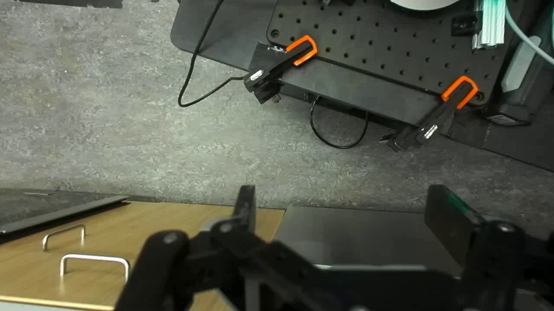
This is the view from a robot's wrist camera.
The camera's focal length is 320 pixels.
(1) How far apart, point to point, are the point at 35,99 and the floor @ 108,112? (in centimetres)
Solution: ~33 centimetres
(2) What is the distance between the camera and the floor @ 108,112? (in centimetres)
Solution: ~128 centimetres
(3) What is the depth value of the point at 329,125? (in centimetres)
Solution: ~116 centimetres
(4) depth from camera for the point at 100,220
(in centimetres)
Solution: ~86 centimetres
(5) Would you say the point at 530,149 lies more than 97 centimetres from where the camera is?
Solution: no
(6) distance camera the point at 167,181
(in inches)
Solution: ~50 inches
